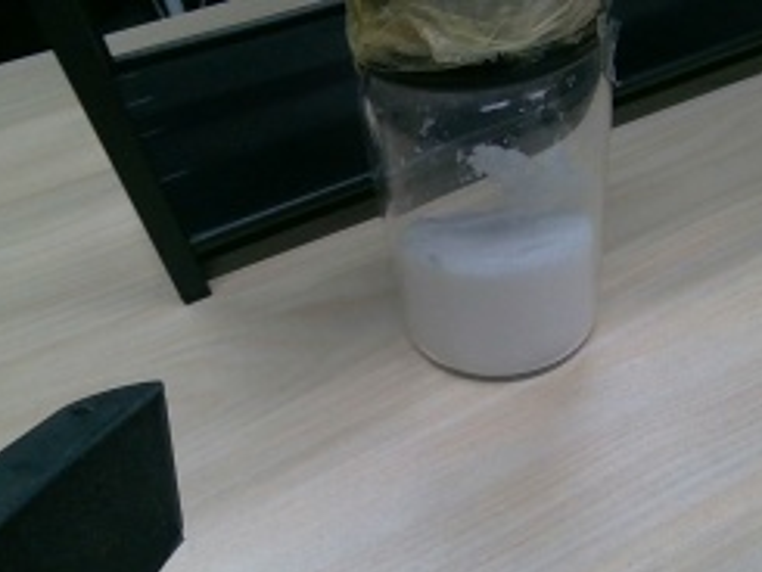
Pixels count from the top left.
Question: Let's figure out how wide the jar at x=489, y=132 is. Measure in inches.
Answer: Probably around 3.0 inches.

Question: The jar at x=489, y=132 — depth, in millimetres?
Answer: 208 millimetres from the camera.

